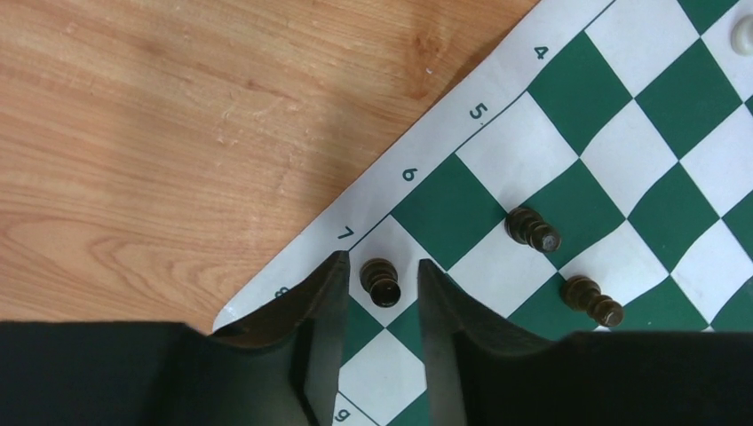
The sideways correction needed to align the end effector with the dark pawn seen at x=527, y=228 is 6 centimetres right.
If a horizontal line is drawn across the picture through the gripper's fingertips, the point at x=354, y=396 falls below it.
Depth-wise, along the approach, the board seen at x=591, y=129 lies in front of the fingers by 5 centimetres.
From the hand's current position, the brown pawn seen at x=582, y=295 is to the right.
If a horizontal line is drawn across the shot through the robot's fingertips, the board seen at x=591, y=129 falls above it.
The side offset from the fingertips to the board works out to 9 centimetres right.
